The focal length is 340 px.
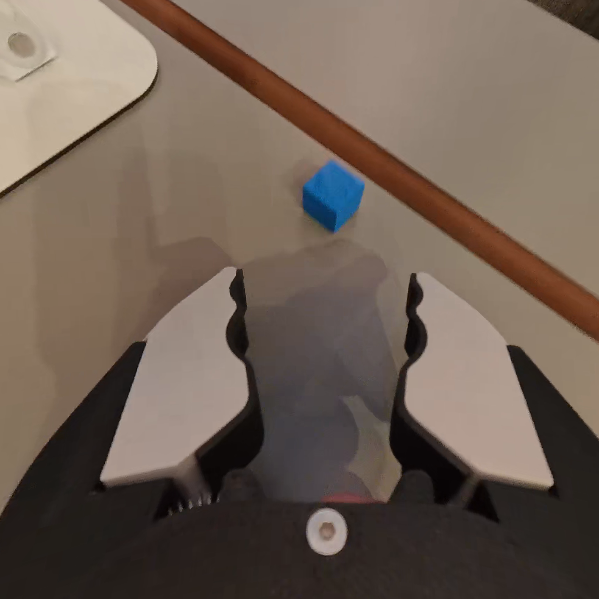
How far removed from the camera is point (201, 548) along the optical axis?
0.050 m

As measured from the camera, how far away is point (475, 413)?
0.070 m

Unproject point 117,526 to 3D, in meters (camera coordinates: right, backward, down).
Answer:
(-0.028, -0.057, 0.036)

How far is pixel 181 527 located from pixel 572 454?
0.230 ft

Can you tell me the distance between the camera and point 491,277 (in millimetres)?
158

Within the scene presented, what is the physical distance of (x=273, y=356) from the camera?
0.497ft

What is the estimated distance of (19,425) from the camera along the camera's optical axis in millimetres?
147

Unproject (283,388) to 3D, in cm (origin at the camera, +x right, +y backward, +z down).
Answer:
(-0.5, -14.7, 3.8)

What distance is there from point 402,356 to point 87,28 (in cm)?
24.8

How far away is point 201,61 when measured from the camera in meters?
0.198

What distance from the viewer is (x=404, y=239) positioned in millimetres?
165

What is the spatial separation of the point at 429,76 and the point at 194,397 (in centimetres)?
21.5

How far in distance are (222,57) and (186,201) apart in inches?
3.78

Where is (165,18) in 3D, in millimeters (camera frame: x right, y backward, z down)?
(-78, -209, -169)

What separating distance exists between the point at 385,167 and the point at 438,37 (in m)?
0.103

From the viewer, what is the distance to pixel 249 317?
0.157m

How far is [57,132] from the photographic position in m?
0.182
